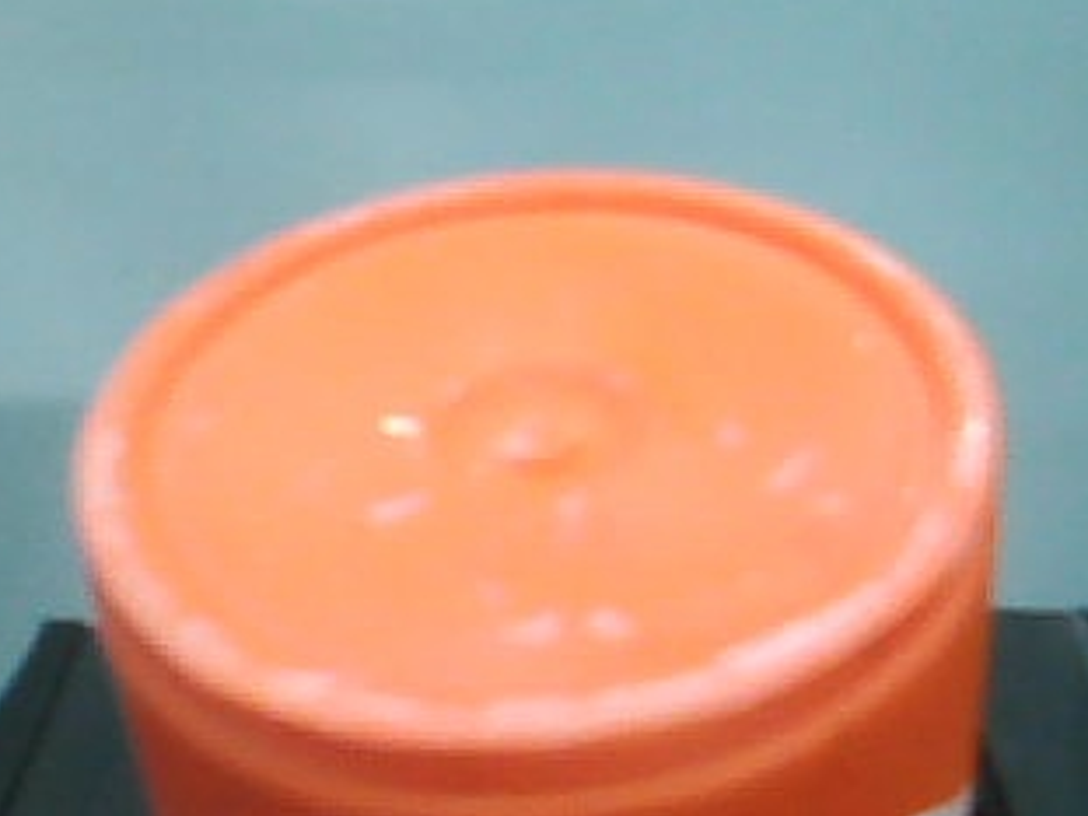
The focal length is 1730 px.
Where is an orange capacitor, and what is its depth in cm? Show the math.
Pixel: (544, 639)
Opposite edges: (110, 665), (988, 665)
Size in the image = 988 − 110 = 878 px
Actual size ≈ 4.9 cm
Distance = focal length × actual size / size in the image = 1730 × 4.9 / 878 = 9.7 cm
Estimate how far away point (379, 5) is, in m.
2.10
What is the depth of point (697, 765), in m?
0.09
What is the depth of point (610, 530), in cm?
9.5
